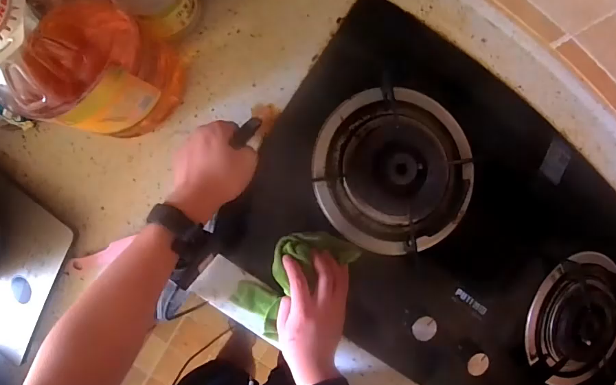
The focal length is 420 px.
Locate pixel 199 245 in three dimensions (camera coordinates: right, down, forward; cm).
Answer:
(-11.6, 5.6, 43.9)

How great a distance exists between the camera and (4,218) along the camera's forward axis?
1.715 feet

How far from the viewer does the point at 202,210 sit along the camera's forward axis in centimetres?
42.0

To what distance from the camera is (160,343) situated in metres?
1.32

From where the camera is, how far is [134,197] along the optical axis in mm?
566

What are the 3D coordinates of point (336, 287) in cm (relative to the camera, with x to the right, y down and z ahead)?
(3.7, 11.8, 52.5)

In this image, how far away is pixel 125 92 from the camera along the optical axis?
1.347ft

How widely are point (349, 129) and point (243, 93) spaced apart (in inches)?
5.98

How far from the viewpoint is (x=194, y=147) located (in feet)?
1.47

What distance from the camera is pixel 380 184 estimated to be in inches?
21.10

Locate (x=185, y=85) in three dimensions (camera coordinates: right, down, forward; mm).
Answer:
(-170, -155, 571)

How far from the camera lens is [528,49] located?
0.56 m

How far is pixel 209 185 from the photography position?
42.4 cm
